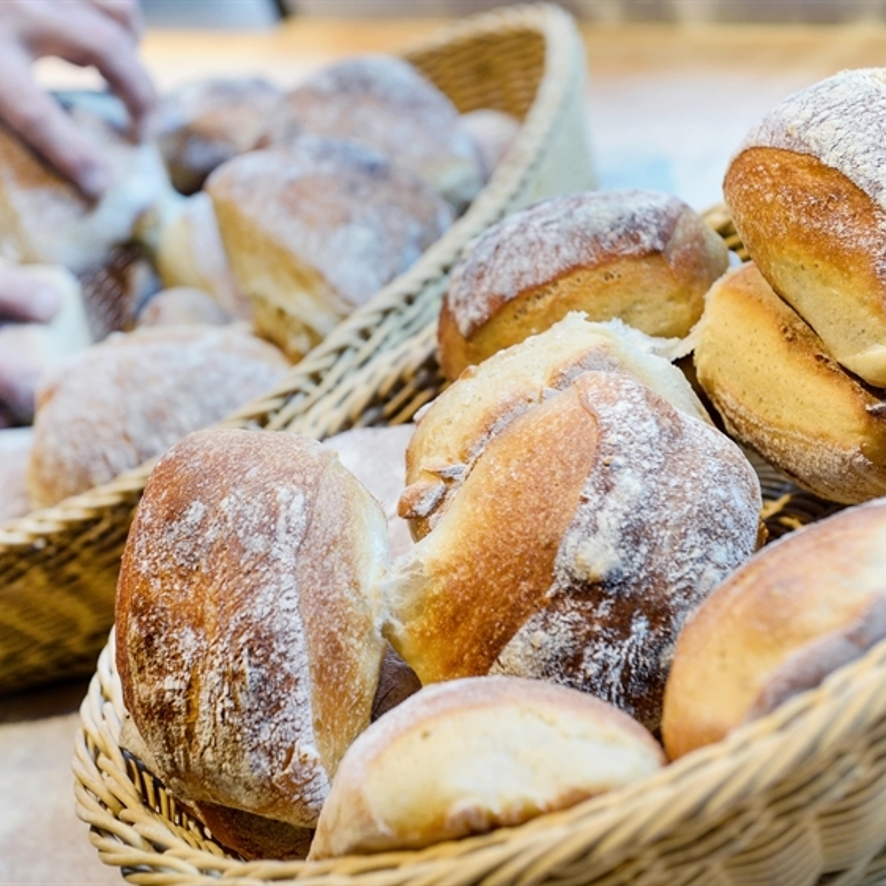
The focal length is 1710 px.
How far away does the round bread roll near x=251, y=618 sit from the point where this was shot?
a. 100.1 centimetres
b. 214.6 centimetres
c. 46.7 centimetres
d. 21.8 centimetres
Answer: c
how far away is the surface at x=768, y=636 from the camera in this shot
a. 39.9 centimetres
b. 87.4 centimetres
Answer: a
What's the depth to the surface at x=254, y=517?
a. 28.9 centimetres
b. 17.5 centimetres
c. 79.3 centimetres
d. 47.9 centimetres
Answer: d
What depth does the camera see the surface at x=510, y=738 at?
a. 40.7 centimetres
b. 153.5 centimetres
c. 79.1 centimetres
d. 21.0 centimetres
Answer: a
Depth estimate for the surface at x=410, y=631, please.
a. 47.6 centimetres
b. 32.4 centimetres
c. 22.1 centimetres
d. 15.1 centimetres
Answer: a
